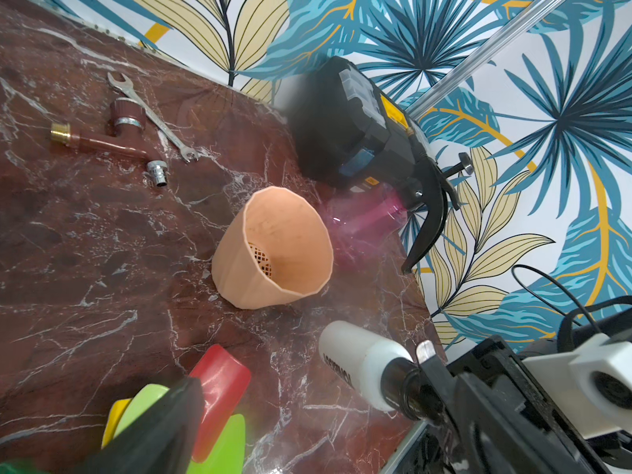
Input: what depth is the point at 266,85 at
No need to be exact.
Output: 61cm or so.
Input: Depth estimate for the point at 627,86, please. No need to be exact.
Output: Approximately 53cm.
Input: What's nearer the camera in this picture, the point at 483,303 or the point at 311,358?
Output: That would be the point at 311,358.
